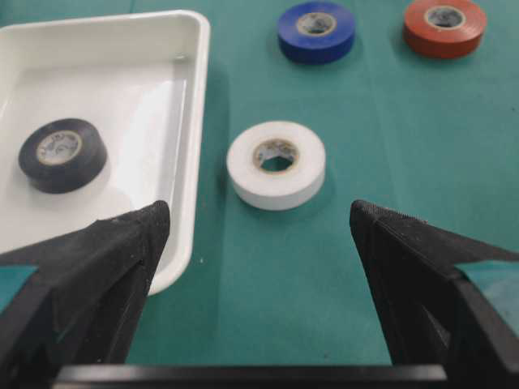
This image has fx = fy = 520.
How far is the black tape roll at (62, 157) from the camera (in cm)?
40.1
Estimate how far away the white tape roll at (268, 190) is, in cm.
39.7
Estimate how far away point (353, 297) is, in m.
0.343
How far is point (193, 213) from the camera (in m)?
0.348
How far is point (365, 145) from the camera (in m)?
0.421
